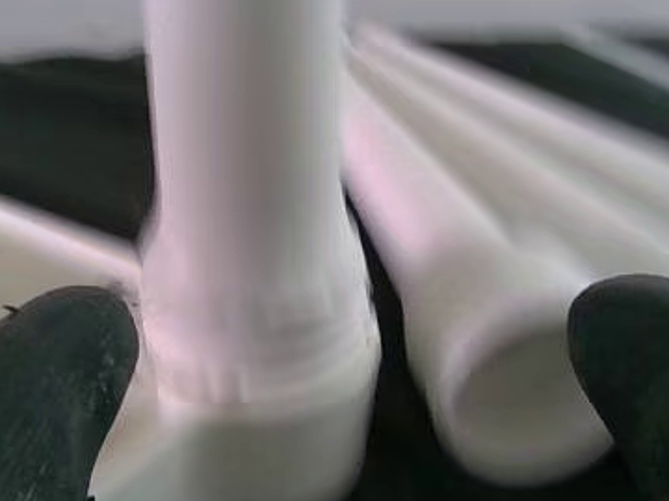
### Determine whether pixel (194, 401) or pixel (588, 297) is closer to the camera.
Pixel (588, 297) is nearer the lens.

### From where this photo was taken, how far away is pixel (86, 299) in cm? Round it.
The depth is 9 centimeters.

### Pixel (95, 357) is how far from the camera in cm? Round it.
Close to 9 centimeters.

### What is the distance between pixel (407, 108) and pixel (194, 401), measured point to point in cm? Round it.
About 19 centimeters.

